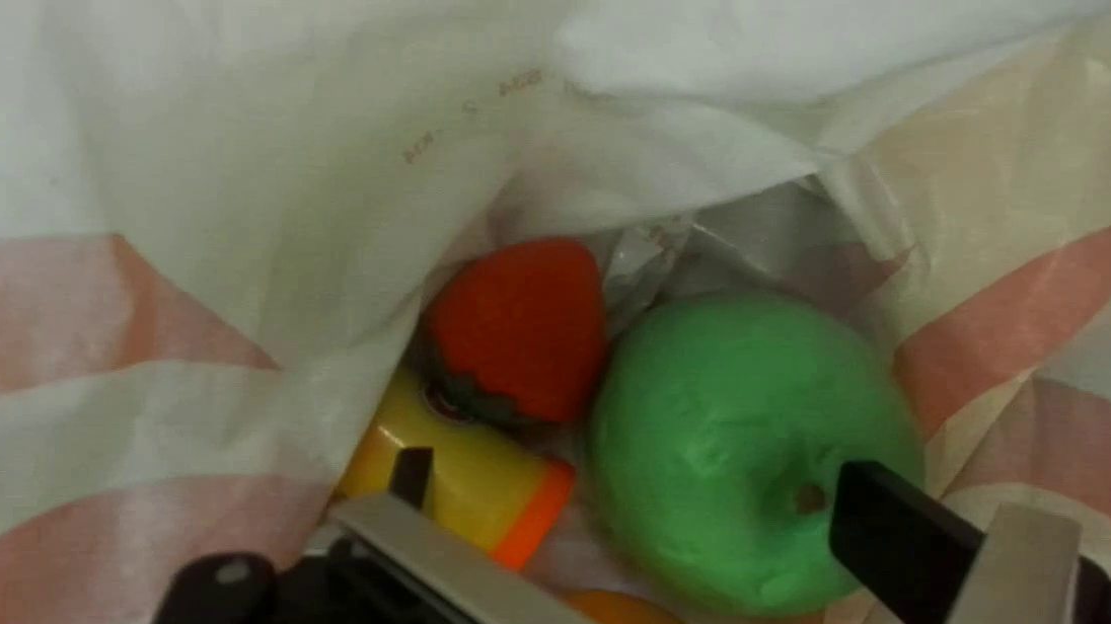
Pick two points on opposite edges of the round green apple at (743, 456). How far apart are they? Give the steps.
Actual size: about 7.5 cm
Edges: (664, 587), (829, 315)
Size in the image = sqrt((829 - 664)^2 + (587 - 315)^2) = 318 px
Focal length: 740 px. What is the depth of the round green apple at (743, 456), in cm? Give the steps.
Depth = focal length * actual size / size in the image = 740 * 7.5 / 318 = 17.5 cm
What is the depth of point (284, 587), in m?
0.107
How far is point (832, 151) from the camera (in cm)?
17.4
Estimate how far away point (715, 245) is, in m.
0.205
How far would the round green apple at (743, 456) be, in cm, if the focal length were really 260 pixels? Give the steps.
Depth = focal length * actual size / size in the image = 260 * 7.5 / 318 = 6.1 cm
